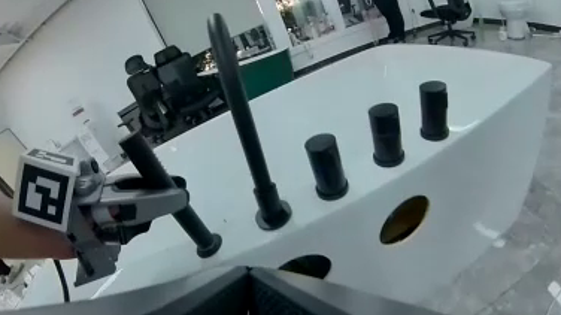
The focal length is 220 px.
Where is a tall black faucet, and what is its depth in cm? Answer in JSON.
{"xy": [243, 127], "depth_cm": 25.8}
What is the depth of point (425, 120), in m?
0.294
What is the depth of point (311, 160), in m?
0.284
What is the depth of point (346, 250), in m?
0.309
